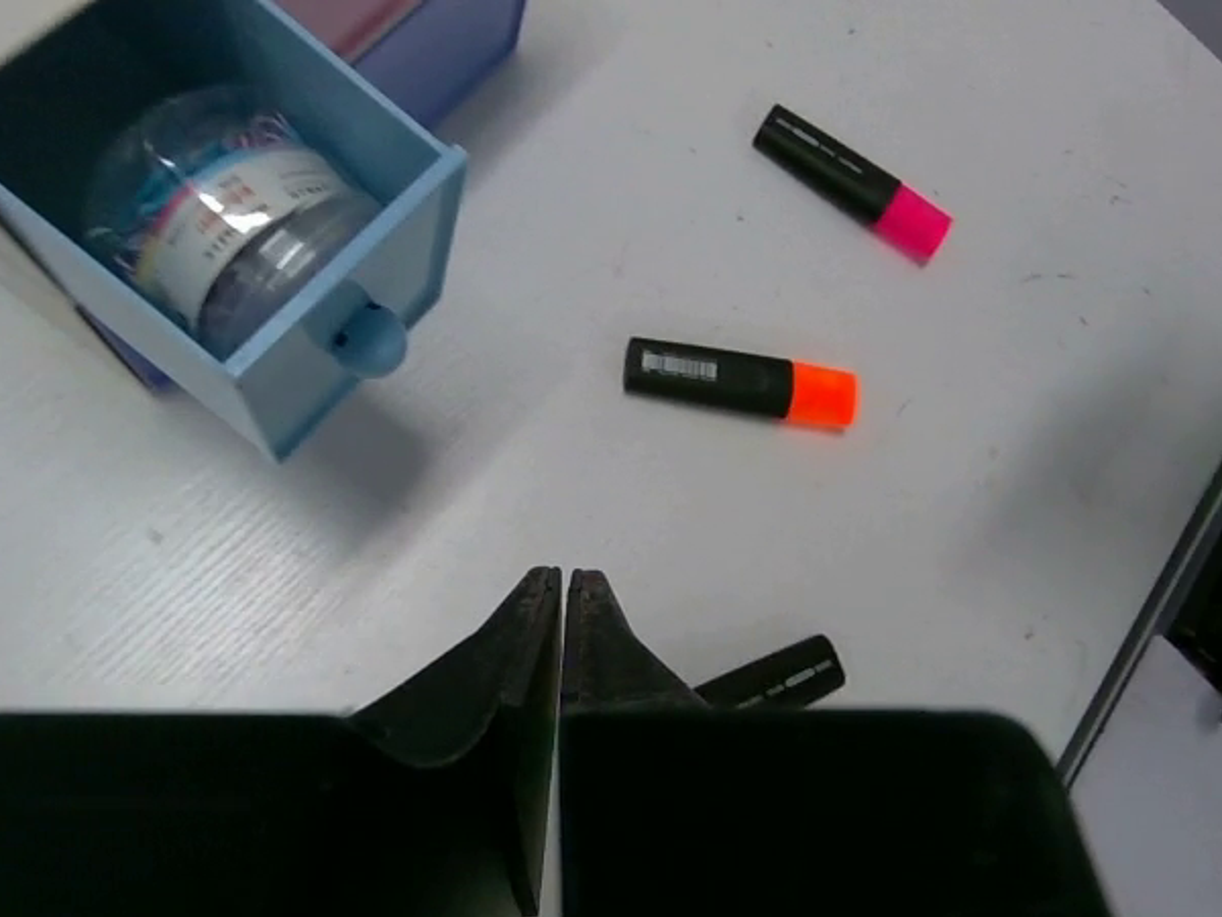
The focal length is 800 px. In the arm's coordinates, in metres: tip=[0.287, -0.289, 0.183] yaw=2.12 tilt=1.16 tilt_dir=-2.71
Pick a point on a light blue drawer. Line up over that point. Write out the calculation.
Light blue drawer: pixel (35, 123)
Spot straight below the gripper: (468, 649)
Gap right in the picture ≈ -0.114 m
Gap up in the picture ≈ 0.100 m
Picture right, in the arm's axes = (cos(yaw), sin(yaw)) = (cos(2.12), sin(2.12)) = (-0.522, 0.853)
Picture up, in the arm's axes = (-sin(yaw), cos(yaw)) = (-0.853, -0.522)
Move = gap right · picture right + gap up · picture up = -0.114 · (-0.522, 0.853) + 0.100 · (-0.853, -0.522) = (-0.026, -0.149) m
Goal = tip + move = (0.287, -0.289) + (-0.026, -0.149) = (0.261, -0.438) m
Distance to move = √((-0.026)² + (-0.149)²) = 0.151 m
Lined up before the move (within 0.02 m)? 0.151 ≥ 0.02, so no
